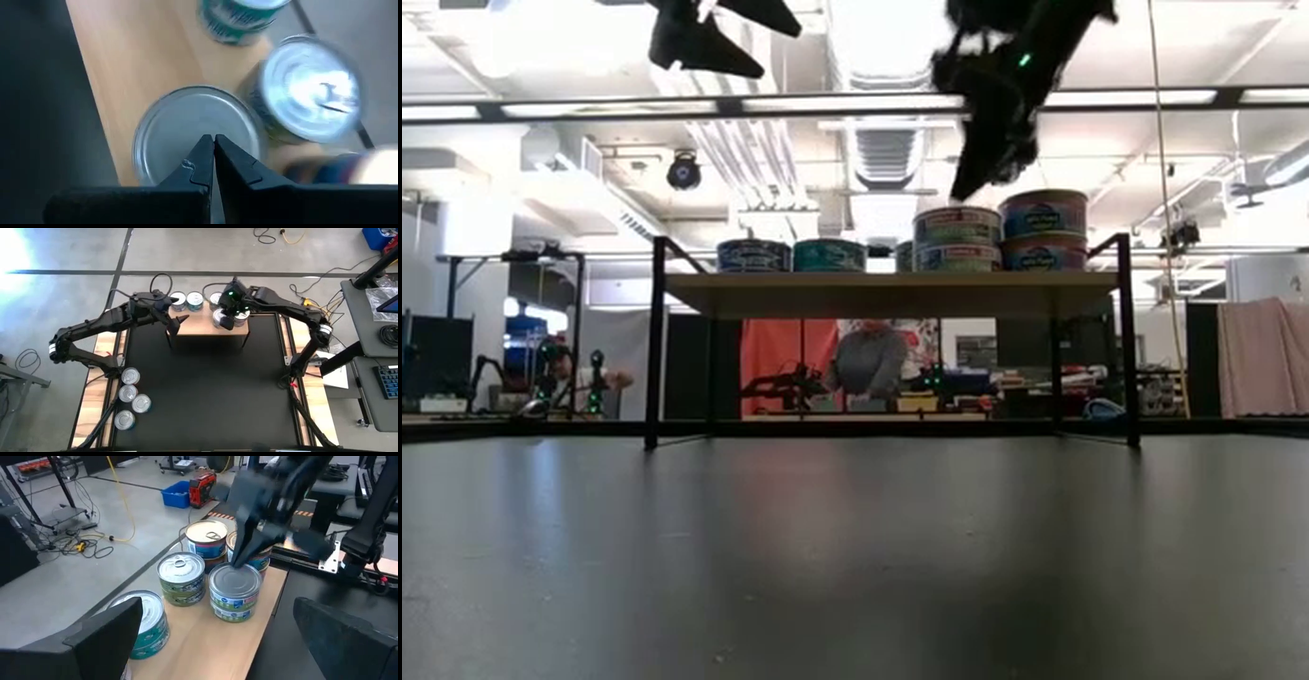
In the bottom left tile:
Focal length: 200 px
The side of the gripper that the green-labelled tin at <180, 580> is on is the left.
Distance from the claw tips to the gold-topped tin at <207, 540> is estimated at 10.9in.
The fingertips would draw even with the green-labelled tin at <180, 580> after a forward move of 8.1in.
